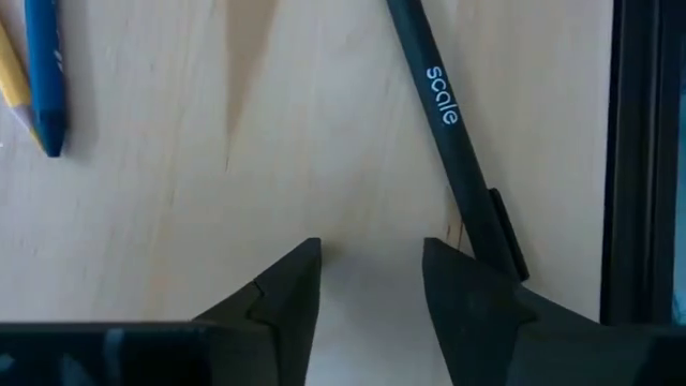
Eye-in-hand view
In the pointing direction, the distance still to close between the jaws and the black pen at (450,133) is 0.5cm.
Measured along the approach axis, the fingertips are short of the dark frame rail at (643,161) by 0.5cm.
Horizontally, the dark frame rail at (643,161) is offset from the gripper to the right.
With respect to the fingers, the black pen at (450,133) is located on the right.
For the arm to point straight at the black pen at (450,133), its up/down shift in the gripper's own frame is 3.8cm up.
